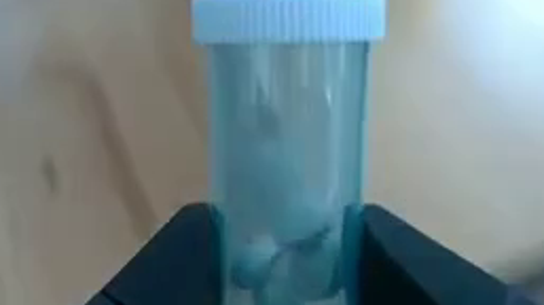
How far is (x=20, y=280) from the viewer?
0.36 meters

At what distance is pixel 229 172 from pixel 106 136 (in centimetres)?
34.2

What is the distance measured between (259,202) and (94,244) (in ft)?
1.00

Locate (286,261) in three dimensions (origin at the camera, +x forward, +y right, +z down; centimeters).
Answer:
(9.1, 0.2, 1.4)

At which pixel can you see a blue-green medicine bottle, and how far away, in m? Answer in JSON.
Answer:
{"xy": [286, 206], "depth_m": 0.089}

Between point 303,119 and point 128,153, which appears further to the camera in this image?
point 128,153

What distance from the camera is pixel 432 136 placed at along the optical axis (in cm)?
25.9

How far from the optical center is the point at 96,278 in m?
0.36

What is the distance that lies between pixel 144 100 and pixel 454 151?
0.781ft

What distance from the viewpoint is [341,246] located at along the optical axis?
9.5 cm

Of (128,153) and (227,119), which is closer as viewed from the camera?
(227,119)

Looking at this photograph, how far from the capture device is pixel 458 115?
268 mm

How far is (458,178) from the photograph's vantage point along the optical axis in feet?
0.82

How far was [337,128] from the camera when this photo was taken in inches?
3.49

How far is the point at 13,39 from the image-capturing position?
1.503ft

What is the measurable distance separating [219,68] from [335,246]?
0.093 ft

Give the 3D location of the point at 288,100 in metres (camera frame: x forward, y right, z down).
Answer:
(0.086, 0.002, -0.006)
